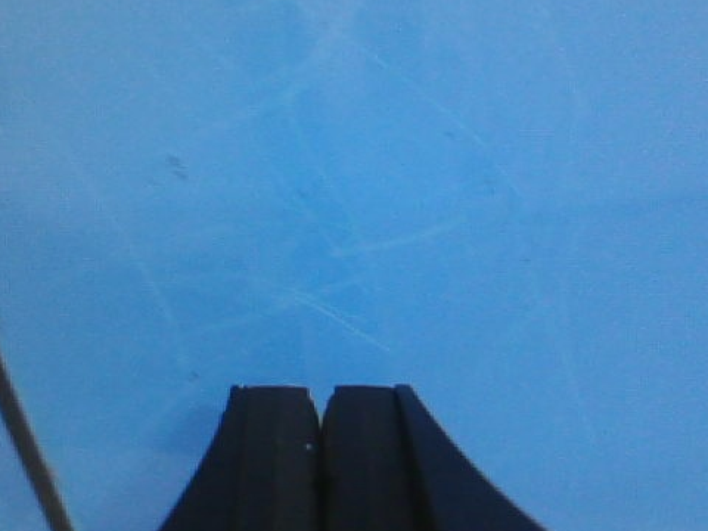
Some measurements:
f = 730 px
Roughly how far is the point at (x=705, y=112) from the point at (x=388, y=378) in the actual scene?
7.2 cm.

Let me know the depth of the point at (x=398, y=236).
12.9 cm.

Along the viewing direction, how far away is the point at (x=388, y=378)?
14.0 cm.

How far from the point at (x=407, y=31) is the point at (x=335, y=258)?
4.0 cm.

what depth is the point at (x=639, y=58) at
12.1 cm.

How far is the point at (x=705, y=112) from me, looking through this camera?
12.7 cm.

